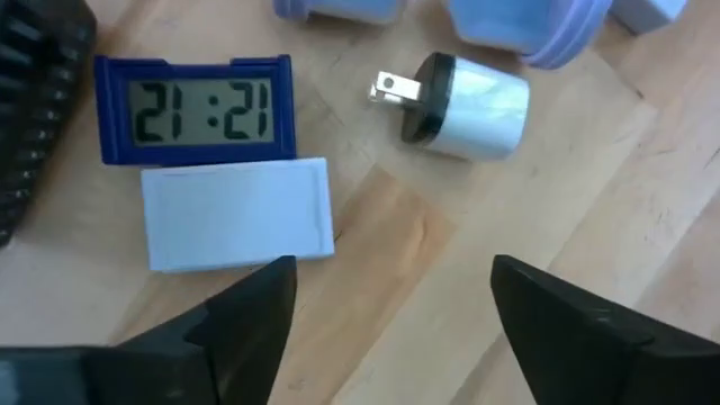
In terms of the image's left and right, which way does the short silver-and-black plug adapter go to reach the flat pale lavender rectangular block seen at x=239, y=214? left
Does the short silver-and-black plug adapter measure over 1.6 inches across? no
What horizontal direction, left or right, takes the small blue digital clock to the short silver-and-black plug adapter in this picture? right
